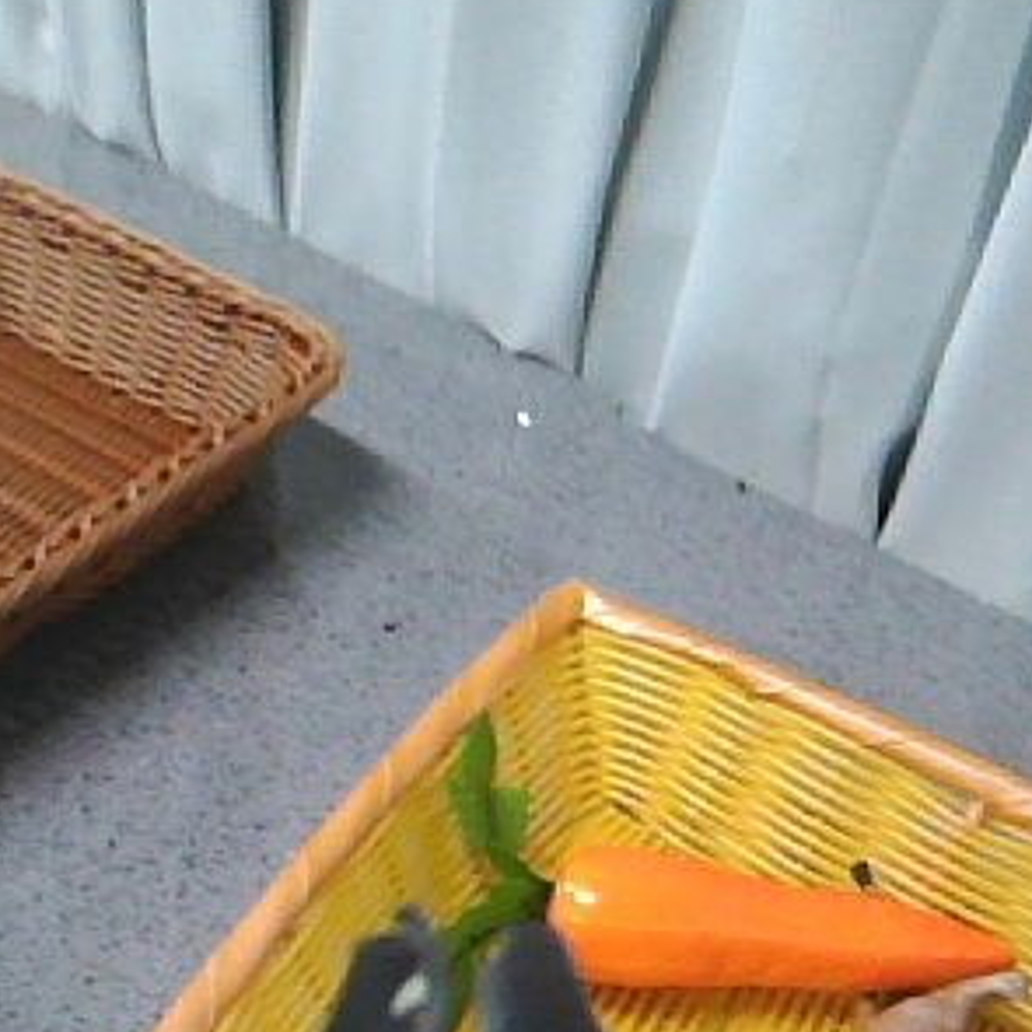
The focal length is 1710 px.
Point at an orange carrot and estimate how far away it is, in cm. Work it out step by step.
Location: (648, 918)
Endpoints: (550, 915), (963, 922)
Size in the image = √((963 - 550)² + (922 - 915)²) = 413 px
Actual size ≈ 12.4 cm
Depth = focal length · actual size / size in the image = 1710 · 12.4 / 413 = 51.3 cm
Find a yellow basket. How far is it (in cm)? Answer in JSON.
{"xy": [648, 736], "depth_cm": 56.6}
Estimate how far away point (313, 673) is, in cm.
62.2
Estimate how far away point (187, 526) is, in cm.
67.1
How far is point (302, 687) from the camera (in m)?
0.615
